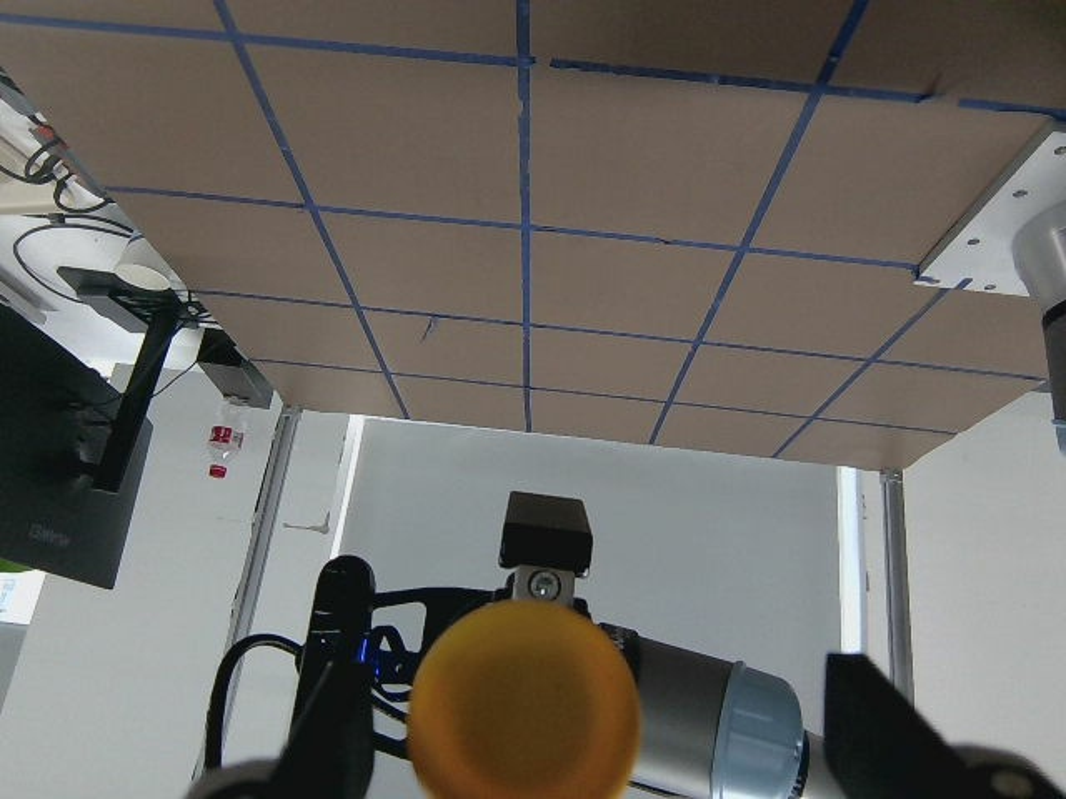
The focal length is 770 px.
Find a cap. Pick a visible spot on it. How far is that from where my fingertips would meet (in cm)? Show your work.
Where the fingertips would meet: pixel (593, 678), depth ~ 16.0 cm
Cap: pixel (525, 701), depth ~ 17.2 cm
Forward = object depth - fingertip depth = 17.2 - 16.0 = 1.2 cm
Right of the fingertips ~ -1.4 cm
Down from the fingertips ~ 1.0 cm
Straight-line distance = sqrt(forward**2 + right**2 + down**2) = sqrt(1.2**2 + (-1.4)**2 + 1.0**2) = 2.1 cm
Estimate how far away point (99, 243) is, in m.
1.120
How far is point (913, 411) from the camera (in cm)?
122.6
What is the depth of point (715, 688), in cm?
41.8
